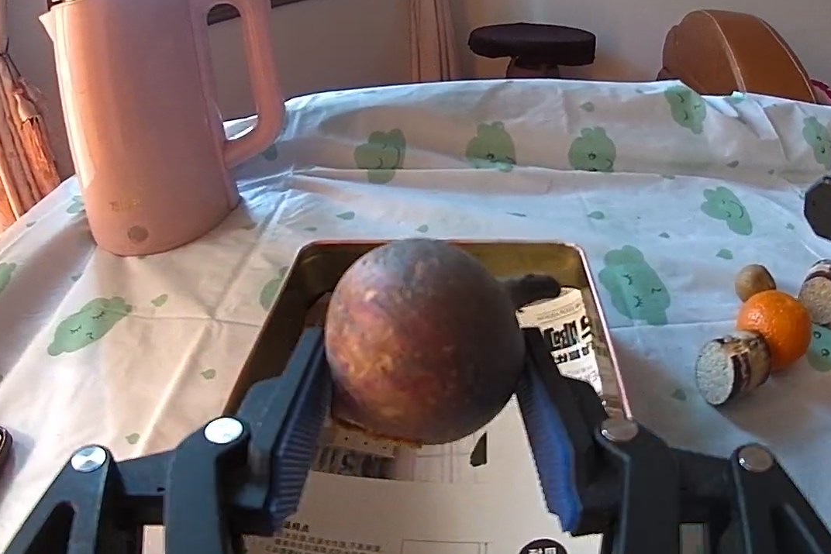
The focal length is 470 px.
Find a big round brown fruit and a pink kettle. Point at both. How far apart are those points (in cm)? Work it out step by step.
Big round brown fruit: at (425, 345), depth ≈ 9.0 cm
Pink kettle: at (153, 156), depth ≈ 31.0 cm
Offset across the image ≈ 21.2 cm
Depth offset = 31.0 − 9.0 = 22.0 cm
Total distance = √(offset across the image² + depth offset²) = √(21.2² + 22.0²) = 30.6 cm
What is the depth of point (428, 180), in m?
0.390
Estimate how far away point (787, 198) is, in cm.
35.0
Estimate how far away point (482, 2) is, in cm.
242.0
